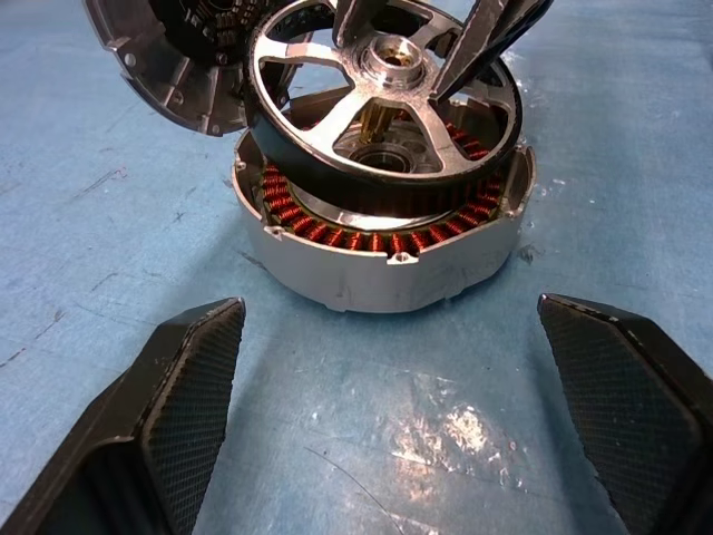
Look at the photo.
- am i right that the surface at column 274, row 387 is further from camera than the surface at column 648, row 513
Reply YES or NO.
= YES
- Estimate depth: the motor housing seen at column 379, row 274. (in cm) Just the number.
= 11.1
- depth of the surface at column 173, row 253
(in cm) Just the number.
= 16.0
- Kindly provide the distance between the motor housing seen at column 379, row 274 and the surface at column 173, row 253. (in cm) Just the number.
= 8.8
